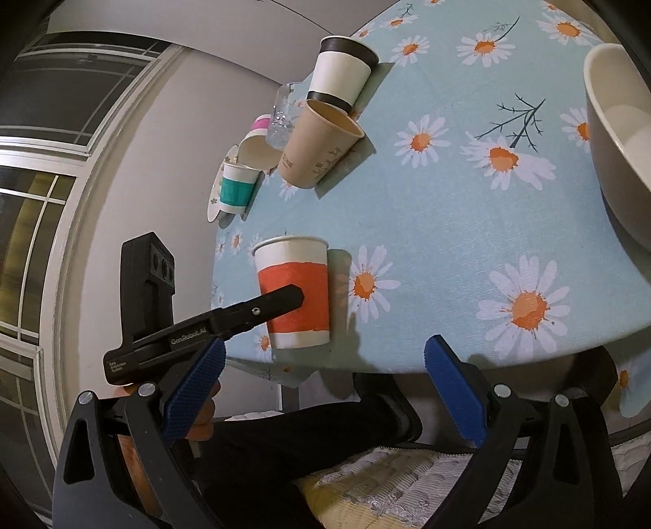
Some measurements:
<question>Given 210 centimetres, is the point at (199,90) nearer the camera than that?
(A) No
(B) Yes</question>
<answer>B</answer>
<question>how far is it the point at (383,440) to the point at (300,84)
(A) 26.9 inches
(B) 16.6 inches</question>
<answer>A</answer>
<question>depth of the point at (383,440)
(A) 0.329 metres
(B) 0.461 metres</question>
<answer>B</answer>
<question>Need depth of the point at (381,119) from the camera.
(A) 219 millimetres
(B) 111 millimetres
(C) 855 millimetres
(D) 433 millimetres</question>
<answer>A</answer>
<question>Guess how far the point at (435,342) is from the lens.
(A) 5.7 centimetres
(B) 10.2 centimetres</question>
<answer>B</answer>
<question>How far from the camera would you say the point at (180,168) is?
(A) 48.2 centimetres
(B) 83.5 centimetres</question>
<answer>B</answer>
